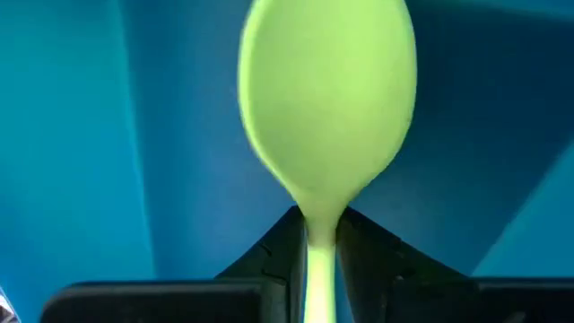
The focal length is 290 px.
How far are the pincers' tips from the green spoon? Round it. Roughly 6 centimetres
